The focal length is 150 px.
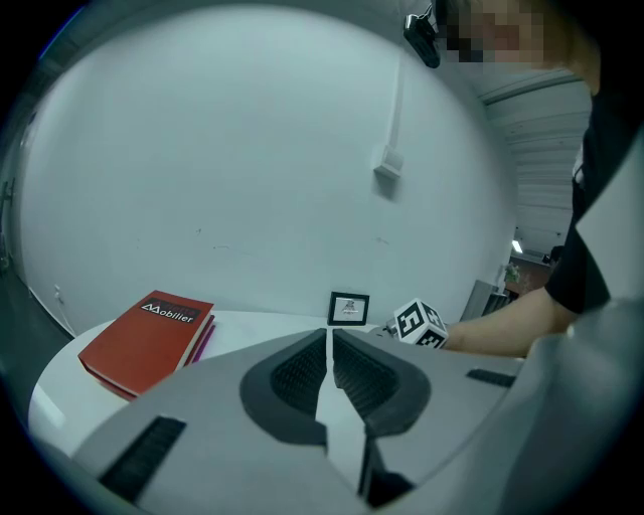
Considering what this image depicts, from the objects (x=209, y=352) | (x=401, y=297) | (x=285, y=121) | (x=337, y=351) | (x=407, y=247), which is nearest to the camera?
(x=337, y=351)

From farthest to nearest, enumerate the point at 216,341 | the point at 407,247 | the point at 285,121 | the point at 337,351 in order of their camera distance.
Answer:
the point at 407,247, the point at 285,121, the point at 216,341, the point at 337,351

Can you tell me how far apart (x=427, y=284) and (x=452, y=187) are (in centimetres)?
49.1

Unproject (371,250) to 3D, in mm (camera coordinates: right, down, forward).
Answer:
(170, -19, 522)

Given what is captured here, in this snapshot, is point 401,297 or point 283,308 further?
point 401,297

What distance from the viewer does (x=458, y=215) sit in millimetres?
618

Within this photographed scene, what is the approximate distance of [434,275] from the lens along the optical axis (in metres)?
0.645

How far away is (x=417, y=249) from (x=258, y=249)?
604 millimetres

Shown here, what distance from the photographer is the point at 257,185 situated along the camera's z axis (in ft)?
1.268

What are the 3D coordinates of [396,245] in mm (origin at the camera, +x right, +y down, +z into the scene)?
(280, -40, 547)

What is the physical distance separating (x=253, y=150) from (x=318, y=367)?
50.5cm

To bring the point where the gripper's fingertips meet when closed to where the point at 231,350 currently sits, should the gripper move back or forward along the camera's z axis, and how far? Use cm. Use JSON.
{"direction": "forward", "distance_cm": 17.1}

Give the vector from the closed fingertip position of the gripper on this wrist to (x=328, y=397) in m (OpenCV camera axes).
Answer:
(0.002, 0.225, 0.125)

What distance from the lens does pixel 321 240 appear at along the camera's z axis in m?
0.468

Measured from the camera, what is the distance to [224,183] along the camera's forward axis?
0.361 meters

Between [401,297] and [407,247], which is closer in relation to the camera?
[407,247]

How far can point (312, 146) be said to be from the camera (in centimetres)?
39.7

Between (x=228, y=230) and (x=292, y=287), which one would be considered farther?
(x=292, y=287)

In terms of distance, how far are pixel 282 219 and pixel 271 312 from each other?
0.987 feet

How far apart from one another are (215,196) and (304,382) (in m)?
0.478

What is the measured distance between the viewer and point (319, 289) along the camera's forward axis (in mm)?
501

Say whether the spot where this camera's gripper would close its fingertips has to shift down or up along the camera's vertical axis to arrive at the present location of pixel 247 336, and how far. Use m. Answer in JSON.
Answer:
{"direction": "down", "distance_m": 0.152}

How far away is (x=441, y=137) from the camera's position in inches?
19.69

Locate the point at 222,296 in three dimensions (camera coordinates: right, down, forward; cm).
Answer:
(-31.8, 12.7, 42.3)

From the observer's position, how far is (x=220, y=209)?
0.374 meters

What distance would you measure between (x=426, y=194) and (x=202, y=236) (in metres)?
0.819

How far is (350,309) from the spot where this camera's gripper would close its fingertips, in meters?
0.443
